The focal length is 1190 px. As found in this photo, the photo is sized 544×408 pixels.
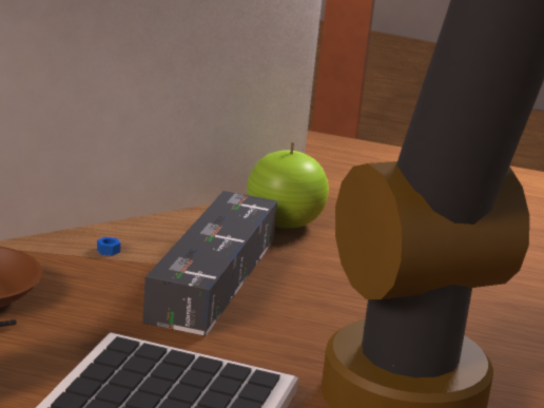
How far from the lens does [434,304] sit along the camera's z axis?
0.702 meters

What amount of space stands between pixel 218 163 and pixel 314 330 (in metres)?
0.240

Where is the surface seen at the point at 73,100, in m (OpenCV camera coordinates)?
(-0.153, -0.080, 0.924)

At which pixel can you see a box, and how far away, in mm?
[209,264], 839 mm

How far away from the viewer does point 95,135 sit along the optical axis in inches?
37.29

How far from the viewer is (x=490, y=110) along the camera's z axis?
630 mm

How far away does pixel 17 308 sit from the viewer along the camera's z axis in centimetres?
83.1

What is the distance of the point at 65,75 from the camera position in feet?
2.995

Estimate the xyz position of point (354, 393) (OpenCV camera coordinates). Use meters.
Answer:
(0.050, 0.114, 0.715)

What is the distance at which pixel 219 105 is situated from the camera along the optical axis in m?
1.009

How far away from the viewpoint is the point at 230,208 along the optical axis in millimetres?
939

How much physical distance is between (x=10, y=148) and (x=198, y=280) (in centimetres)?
20.0

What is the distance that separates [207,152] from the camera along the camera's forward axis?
1019 mm

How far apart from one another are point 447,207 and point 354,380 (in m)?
0.124

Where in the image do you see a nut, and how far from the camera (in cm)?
(109, 246), 92.0 cm

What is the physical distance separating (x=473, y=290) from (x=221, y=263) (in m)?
0.213
